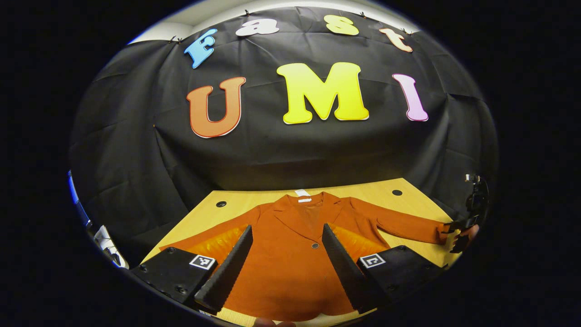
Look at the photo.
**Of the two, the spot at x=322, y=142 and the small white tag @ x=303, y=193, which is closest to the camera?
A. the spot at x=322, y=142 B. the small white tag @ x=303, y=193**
A

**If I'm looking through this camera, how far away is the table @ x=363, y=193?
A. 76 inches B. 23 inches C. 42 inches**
B

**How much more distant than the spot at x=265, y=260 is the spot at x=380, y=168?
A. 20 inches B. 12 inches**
B

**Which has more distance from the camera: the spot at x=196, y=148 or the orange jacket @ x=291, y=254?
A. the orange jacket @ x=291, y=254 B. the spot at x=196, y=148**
B

